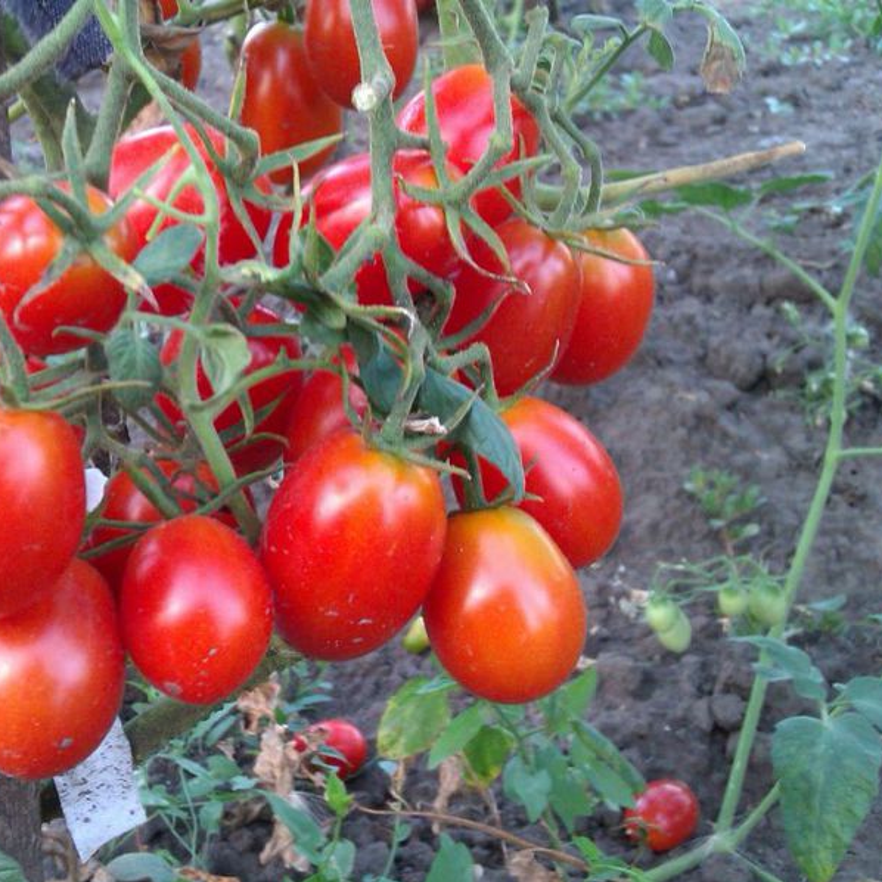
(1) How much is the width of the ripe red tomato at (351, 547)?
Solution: In reality, the ripe red tomato at (351, 547) is 4.8 centimetres wide.
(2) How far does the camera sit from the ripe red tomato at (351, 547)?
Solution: The depth of the ripe red tomato at (351, 547) is 51.3 centimetres.
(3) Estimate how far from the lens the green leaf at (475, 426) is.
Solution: The green leaf at (475, 426) sits 51.3 centimetres from the camera.
